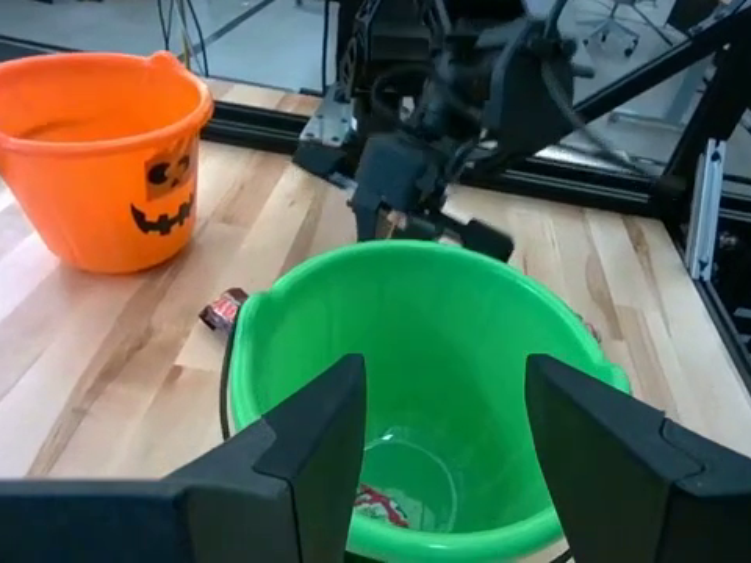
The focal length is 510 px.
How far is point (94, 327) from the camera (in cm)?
37.3
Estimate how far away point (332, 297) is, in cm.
27.4
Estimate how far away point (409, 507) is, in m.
0.294
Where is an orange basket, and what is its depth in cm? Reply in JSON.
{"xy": [86, 119], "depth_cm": 43.0}
